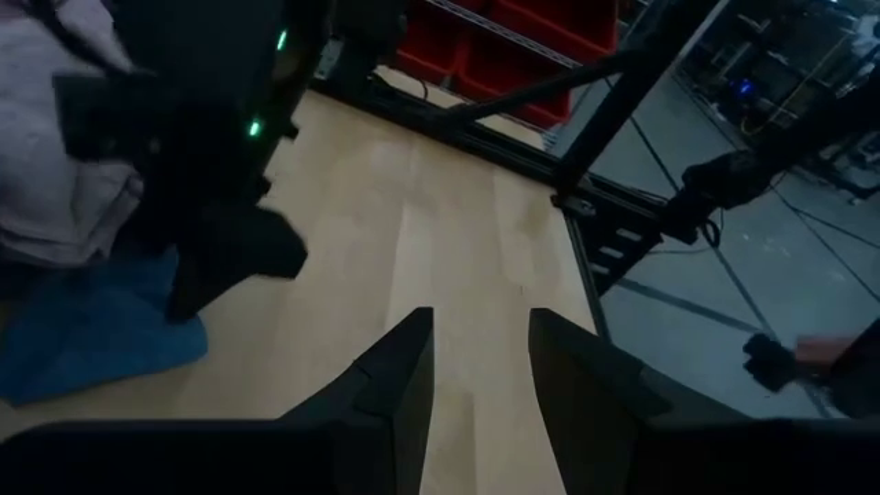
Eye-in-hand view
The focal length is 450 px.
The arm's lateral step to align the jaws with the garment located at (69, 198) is 0.234 metres left.
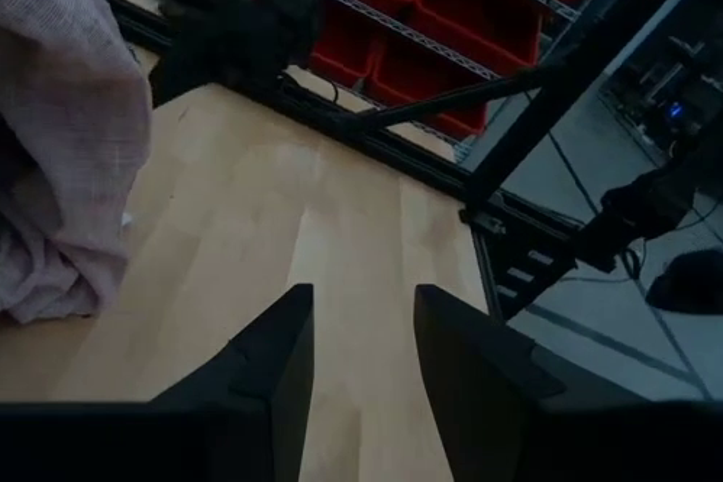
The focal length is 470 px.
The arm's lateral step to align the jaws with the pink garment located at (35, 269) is 0.166 metres left.
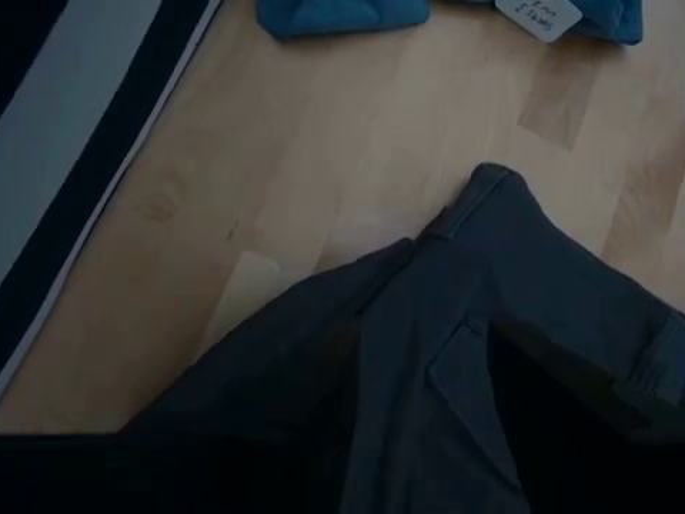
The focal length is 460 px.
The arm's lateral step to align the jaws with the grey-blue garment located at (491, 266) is 0.051 metres right.
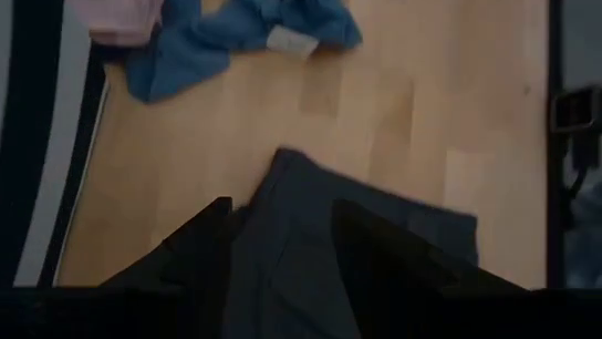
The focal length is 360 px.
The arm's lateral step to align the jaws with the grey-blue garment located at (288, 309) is 0.023 metres right.
